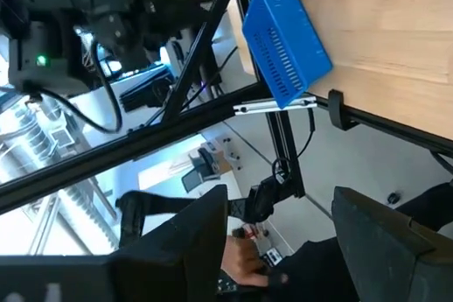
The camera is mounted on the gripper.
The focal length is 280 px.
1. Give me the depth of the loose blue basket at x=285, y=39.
around 379 mm
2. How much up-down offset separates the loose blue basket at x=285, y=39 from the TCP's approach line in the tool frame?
up: 58 mm
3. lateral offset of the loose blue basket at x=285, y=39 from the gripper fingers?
right: 28 mm
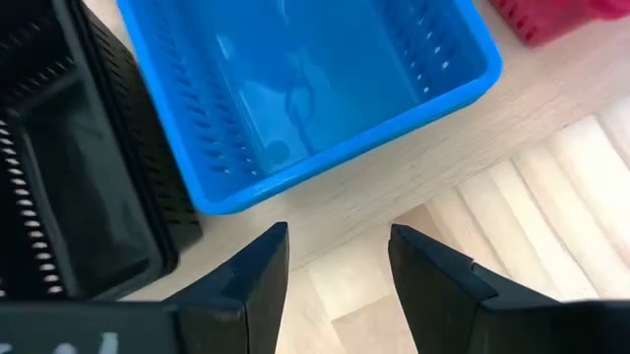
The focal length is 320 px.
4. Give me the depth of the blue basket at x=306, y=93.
around 186 mm
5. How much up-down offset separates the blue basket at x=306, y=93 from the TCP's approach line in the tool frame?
up: 38 mm
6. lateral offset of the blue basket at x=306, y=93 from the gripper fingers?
left: 14 mm
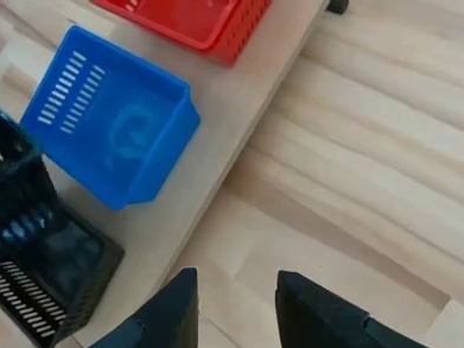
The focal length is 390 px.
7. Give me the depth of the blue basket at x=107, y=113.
around 395 mm
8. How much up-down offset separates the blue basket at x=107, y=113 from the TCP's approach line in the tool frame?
up: 18 mm
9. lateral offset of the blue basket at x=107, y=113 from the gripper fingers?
left: 111 mm
